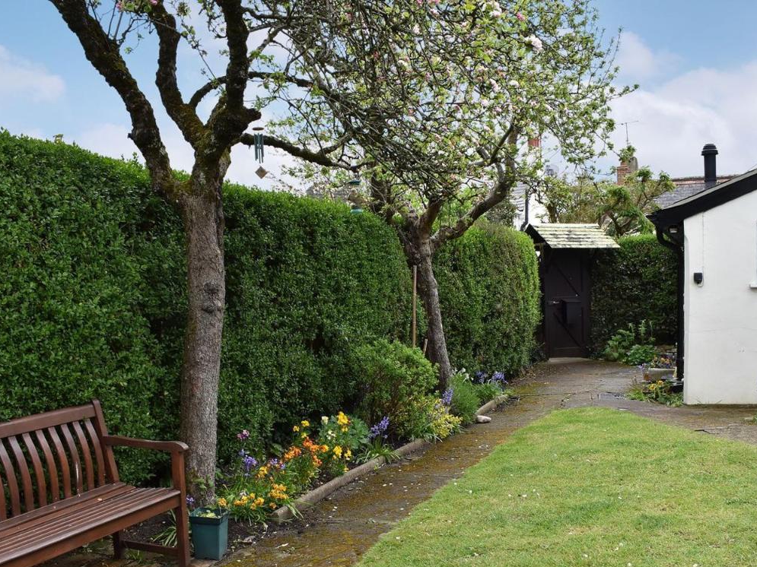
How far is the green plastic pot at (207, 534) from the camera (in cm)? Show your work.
Edge pixels: (209, 509), (209, 560)
True size ≈ 36.5 cm
Size in pixels = 560 - 509 = 51 px
Focal length ≈ 690 px
Distance = focal length × true size / size in pixels = 690 × 36.5 / 51 = 493.8 cm
